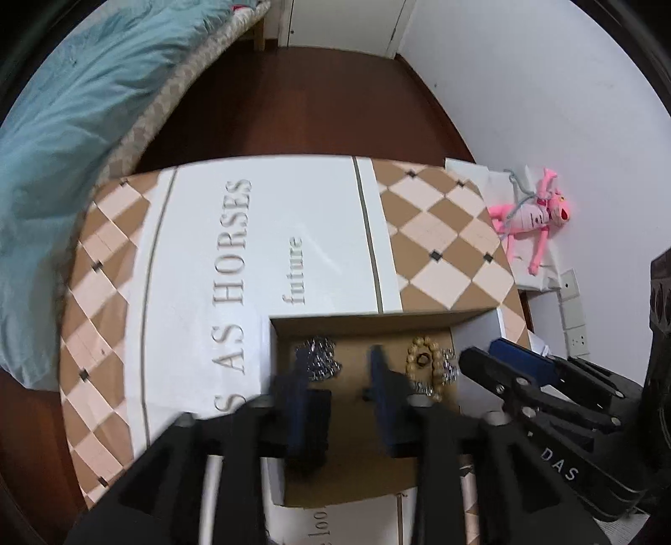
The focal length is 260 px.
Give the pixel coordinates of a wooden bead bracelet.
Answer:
[424, 348]

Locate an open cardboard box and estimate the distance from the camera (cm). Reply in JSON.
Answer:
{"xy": [369, 321], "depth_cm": 17.0}

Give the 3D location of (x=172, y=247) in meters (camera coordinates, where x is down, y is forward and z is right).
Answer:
(-0.038, 0.216, -0.164)

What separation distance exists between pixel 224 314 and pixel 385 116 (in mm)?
1256

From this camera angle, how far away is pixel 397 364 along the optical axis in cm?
21.7

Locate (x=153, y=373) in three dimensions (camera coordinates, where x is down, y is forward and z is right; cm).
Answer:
(7.8, 17.4, -16.2)

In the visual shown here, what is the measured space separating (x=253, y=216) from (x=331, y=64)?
169.0cm

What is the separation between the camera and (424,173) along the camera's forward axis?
311mm

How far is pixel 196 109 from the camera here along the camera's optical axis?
0.880 m

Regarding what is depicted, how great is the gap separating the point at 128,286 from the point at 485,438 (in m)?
0.291

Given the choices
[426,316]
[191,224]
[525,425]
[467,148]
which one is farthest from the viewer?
[467,148]

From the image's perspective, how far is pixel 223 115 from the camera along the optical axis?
0.885 metres

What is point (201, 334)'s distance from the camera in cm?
19.6

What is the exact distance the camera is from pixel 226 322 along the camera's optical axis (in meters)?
0.205

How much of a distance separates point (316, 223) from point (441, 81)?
147.4 centimetres

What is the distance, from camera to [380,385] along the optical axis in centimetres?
9.4

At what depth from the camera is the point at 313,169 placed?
0.911ft

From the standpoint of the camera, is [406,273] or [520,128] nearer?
[406,273]

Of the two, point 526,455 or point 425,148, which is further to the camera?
point 425,148

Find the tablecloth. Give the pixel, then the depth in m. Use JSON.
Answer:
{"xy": [252, 252], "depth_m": 0.230}
